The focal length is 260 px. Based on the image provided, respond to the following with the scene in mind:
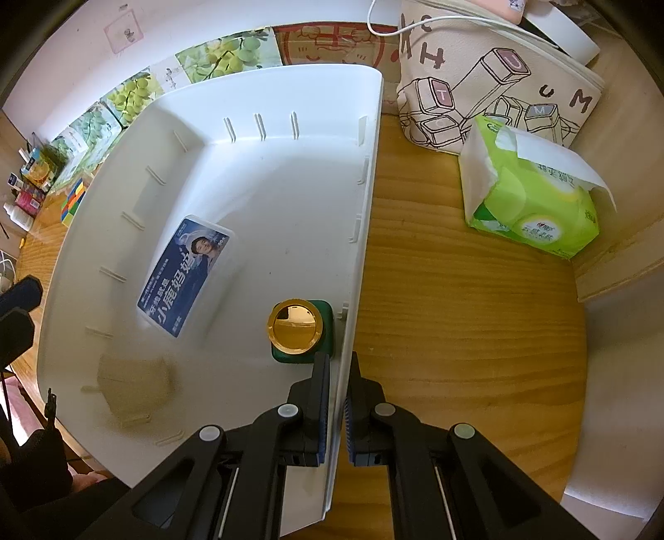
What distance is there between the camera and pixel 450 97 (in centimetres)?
16.2

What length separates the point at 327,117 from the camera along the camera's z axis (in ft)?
0.674

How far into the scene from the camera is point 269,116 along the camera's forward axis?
0.209 meters

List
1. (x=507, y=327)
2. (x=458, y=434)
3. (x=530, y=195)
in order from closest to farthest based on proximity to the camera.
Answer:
(x=458, y=434) < (x=530, y=195) < (x=507, y=327)

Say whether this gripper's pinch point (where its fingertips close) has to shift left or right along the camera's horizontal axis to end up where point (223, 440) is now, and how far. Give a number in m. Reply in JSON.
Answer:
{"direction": "left", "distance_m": 0.035}

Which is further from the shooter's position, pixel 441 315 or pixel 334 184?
pixel 334 184

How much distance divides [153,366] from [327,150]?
25.8 centimetres

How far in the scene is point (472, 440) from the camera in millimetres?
60

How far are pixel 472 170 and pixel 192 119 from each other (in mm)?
298

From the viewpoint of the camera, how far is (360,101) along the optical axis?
180mm

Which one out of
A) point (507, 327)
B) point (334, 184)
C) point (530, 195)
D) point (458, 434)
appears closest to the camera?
point (458, 434)

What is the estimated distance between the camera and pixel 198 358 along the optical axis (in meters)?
0.177

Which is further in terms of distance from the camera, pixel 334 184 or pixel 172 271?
pixel 334 184

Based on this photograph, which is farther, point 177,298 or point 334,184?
point 334,184

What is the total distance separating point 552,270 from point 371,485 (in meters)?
0.258

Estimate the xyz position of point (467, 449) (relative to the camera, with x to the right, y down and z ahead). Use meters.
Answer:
(0.038, 0.045, 0.056)

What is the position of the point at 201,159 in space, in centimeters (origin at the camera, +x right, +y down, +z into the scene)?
(-15.4, -15.3, 23.8)

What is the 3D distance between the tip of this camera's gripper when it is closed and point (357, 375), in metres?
0.031

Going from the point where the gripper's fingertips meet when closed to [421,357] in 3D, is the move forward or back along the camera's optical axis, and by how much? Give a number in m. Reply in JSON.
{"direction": "forward", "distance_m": 0.049}

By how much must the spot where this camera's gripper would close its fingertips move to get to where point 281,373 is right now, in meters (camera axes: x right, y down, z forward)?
(-0.040, 0.021, 0.043)

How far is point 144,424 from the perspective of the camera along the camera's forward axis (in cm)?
15.9

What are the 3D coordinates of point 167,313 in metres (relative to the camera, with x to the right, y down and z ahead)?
(-0.118, 0.015, 0.153)

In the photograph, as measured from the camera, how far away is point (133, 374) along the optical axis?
0.171 metres

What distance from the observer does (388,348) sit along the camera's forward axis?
0.181 meters

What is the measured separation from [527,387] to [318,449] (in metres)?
0.198

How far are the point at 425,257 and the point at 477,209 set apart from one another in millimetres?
61

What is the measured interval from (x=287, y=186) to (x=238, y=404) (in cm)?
18.8
